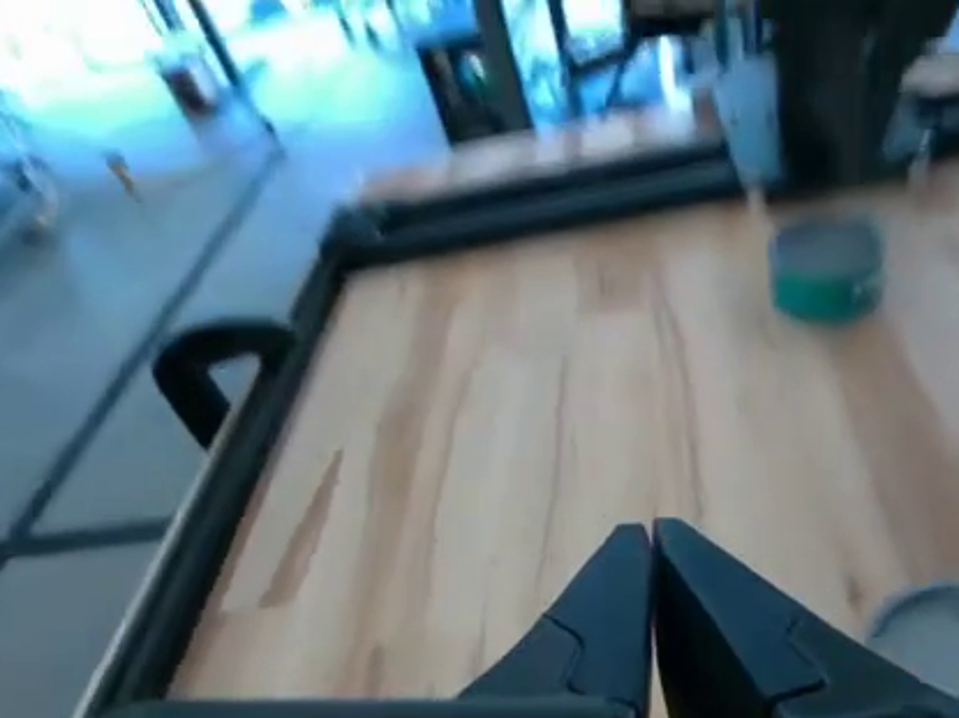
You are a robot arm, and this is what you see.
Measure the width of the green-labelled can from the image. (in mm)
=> 58 mm
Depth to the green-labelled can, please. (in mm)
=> 406 mm
